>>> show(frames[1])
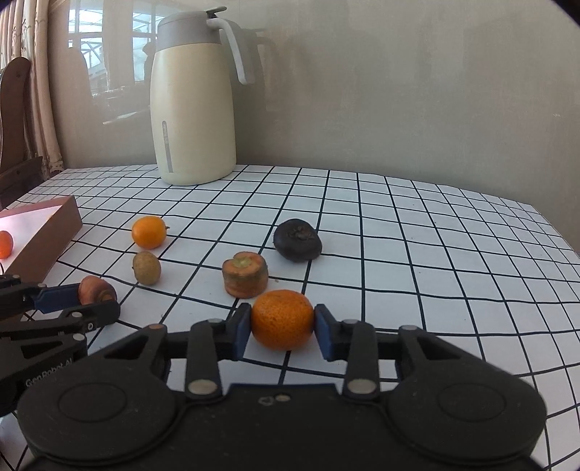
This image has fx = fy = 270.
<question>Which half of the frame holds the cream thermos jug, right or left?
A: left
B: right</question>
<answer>A</answer>
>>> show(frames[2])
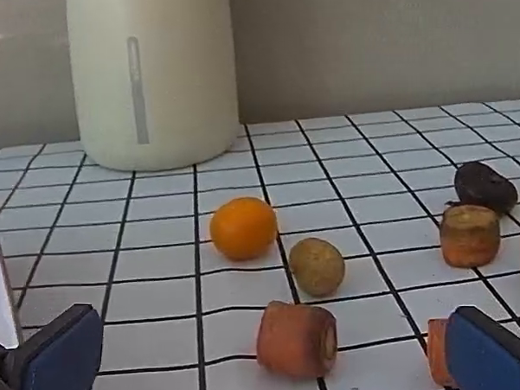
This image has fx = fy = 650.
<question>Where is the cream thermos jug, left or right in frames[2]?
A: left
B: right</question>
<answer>A</answer>
